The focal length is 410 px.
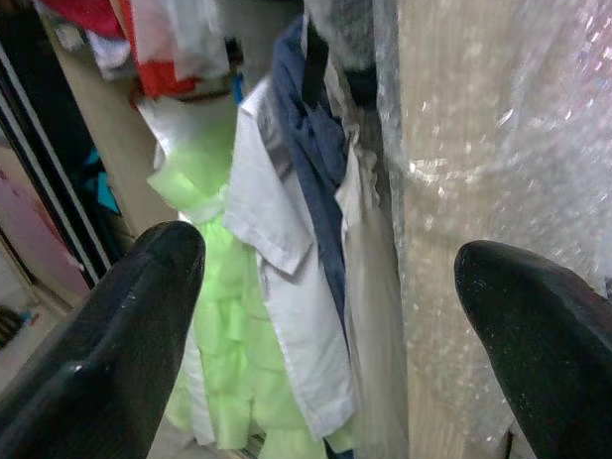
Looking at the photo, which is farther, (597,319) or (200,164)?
(200,164)

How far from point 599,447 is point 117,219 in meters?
1.04

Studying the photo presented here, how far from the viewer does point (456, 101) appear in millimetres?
169

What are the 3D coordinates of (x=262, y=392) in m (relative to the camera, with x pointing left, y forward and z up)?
(0.066, 0.616, -0.247)

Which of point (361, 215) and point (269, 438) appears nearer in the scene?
point (361, 215)

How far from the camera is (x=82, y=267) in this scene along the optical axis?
0.90 meters

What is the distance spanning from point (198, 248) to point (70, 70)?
88.9 centimetres

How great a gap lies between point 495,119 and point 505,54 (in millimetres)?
26

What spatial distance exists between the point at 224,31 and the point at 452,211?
358mm

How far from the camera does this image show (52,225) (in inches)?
34.24

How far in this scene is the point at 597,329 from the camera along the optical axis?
0.06 m

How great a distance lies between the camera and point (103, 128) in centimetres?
86.5

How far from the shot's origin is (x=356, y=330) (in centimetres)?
44.7

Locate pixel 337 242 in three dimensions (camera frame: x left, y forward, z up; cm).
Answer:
(-4.1, 52.9, -1.7)

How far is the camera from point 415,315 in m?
0.25

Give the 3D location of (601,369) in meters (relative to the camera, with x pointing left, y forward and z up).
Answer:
(-0.043, 0.058, -0.020)

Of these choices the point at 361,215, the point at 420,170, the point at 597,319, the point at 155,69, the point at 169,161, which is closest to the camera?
the point at 597,319

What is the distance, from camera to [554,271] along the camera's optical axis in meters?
0.07

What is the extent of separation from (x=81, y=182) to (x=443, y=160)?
897 millimetres

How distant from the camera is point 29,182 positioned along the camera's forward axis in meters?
0.84

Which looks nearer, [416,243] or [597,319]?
[597,319]

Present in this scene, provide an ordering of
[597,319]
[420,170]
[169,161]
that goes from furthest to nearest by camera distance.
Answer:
1. [169,161]
2. [420,170]
3. [597,319]

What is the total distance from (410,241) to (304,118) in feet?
0.88
